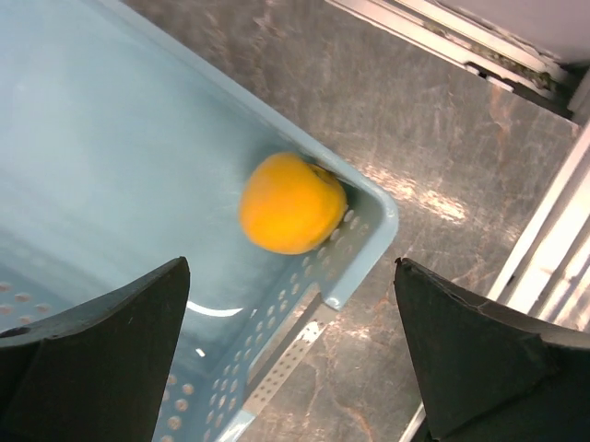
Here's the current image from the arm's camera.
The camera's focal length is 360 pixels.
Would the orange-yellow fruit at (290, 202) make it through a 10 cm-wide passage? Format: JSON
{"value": true}
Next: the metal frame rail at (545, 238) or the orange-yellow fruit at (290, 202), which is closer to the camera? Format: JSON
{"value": "orange-yellow fruit"}
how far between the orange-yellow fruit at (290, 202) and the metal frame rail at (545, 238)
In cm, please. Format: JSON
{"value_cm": 20.8}
